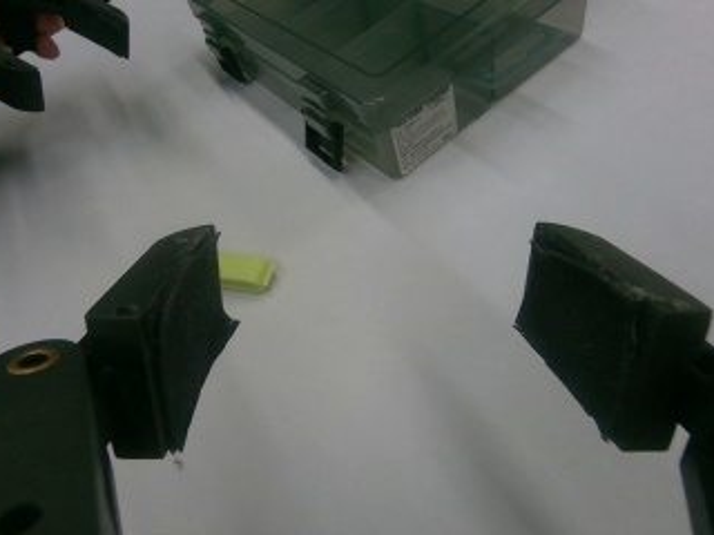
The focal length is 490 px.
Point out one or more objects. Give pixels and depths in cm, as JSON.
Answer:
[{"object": "box", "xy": [391, 56], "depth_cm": 20.4}]

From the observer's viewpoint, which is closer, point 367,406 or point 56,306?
point 367,406

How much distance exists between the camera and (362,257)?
0.670 feet

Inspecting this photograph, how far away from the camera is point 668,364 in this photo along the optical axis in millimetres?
74

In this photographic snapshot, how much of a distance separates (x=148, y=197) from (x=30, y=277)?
7.7 cm

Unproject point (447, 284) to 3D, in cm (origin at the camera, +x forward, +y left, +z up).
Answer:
(18.6, -3.4, -0.6)

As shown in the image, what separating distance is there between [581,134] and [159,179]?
0.220m

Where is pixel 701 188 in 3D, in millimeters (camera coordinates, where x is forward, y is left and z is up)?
(181, -126, 29)

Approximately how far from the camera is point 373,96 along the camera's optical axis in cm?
19.0

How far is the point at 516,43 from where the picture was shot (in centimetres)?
20.8

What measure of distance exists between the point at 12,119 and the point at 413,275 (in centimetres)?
36.8

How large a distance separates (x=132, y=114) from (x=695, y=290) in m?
0.330

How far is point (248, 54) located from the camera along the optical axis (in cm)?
27.1

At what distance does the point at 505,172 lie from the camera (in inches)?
8.28

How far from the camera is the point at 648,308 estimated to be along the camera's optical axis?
72 millimetres

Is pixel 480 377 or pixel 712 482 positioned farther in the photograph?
pixel 480 377

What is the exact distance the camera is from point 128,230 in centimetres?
25.7

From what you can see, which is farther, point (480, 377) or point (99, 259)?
point (99, 259)
